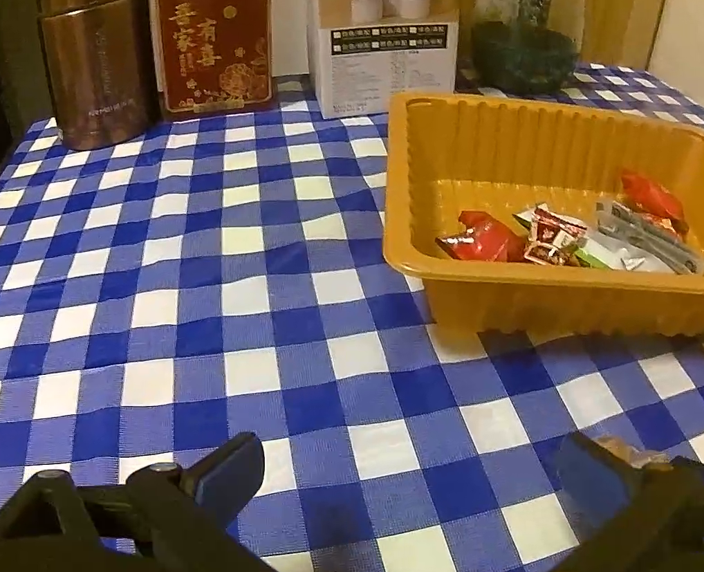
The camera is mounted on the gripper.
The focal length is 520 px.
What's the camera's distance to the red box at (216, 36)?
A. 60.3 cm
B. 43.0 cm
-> B. 43.0 cm
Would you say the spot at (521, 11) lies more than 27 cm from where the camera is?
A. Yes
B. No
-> A. Yes
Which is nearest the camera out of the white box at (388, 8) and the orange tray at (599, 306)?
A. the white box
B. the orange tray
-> B. the orange tray
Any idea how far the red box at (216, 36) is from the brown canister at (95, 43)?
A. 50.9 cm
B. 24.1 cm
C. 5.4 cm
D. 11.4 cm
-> D. 11.4 cm
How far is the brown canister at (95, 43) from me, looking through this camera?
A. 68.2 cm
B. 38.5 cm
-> B. 38.5 cm
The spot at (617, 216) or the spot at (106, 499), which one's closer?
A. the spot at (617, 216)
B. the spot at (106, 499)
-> B. the spot at (106, 499)
